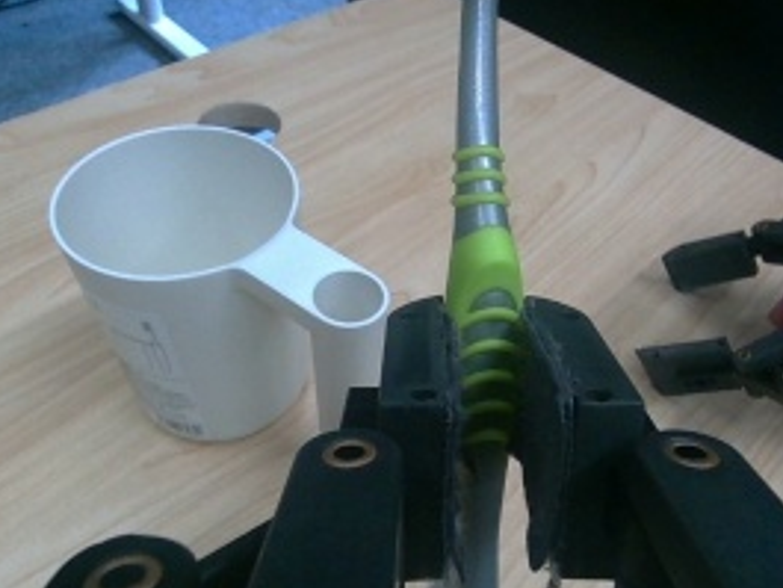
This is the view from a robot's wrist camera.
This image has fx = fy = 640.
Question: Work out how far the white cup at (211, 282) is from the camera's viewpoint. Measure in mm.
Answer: 184

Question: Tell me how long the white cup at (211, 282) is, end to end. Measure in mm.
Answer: 111

